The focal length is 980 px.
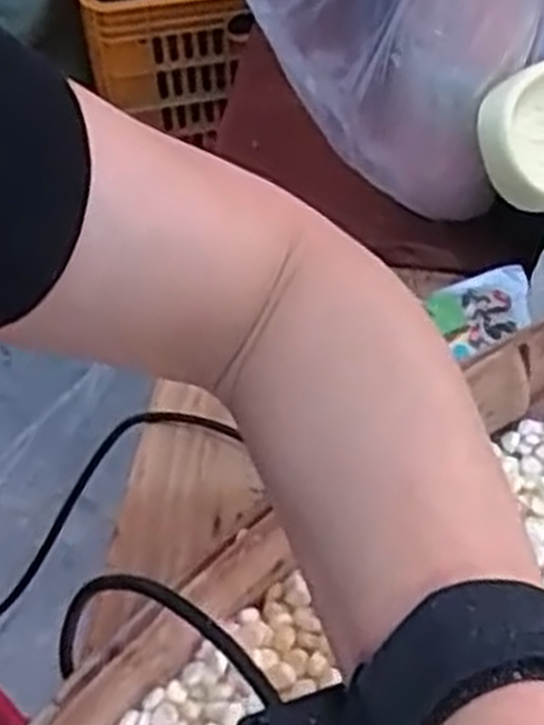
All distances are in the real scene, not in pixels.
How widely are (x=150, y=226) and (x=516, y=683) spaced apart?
0.137 meters

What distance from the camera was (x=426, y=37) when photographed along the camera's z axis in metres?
0.515

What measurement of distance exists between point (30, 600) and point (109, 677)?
837 millimetres

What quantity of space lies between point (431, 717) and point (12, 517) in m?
1.122

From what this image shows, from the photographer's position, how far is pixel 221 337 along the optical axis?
0.272m

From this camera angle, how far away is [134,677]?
1.264 feet

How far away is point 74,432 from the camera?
51.36 inches

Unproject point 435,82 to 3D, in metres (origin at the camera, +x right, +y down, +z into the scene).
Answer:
(0.092, -0.157, 0.531)

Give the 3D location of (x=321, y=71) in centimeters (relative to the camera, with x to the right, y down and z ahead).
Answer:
(3.0, -18.1, 59.3)

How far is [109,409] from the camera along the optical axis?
130.3cm

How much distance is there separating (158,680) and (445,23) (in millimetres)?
342

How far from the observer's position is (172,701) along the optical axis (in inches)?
15.62

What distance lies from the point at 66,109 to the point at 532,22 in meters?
0.355

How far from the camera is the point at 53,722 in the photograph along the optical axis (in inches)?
14.69

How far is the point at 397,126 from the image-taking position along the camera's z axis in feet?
1.903

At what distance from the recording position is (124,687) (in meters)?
0.384

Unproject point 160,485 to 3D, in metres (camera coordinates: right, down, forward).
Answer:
(-0.056, 0.061, 0.515)
